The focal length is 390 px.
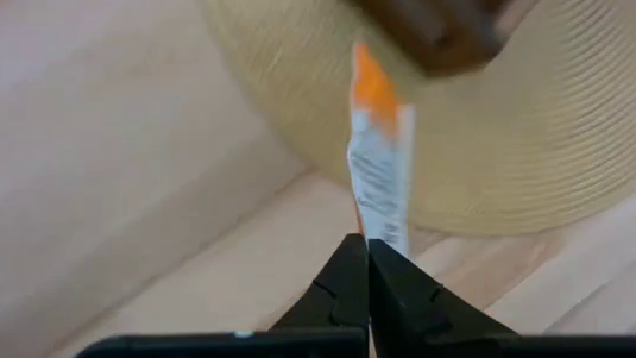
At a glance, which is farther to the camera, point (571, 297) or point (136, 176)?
point (571, 297)

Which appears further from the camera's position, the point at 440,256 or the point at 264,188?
the point at 440,256

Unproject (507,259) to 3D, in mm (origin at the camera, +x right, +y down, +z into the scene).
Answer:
(121, 52, 239)

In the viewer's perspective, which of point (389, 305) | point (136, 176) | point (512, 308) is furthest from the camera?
point (512, 308)

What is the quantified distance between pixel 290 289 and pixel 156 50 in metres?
0.14

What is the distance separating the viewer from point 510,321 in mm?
248

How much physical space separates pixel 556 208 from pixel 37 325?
1.000ft

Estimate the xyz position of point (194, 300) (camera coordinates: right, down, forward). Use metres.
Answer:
(-0.067, 0.066, 0.211)

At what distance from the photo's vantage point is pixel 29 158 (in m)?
0.19

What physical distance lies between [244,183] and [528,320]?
0.21 meters

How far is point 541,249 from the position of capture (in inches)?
9.55

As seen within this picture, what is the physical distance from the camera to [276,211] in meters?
0.21

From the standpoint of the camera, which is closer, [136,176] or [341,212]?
[136,176]

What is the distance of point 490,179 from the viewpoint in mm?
228

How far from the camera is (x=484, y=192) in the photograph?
229 millimetres

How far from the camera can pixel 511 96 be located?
0.22 m

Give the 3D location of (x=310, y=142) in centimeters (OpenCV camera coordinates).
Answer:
(-0.4, -2.0, 20.7)

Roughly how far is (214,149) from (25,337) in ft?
0.45

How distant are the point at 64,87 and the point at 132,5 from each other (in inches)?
1.97

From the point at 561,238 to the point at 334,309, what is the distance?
23.9cm

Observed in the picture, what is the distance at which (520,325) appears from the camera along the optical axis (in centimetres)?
25.0

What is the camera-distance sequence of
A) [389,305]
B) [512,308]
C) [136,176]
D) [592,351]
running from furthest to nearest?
[512,308]
[136,176]
[389,305]
[592,351]

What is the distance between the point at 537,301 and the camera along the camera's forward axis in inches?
9.79
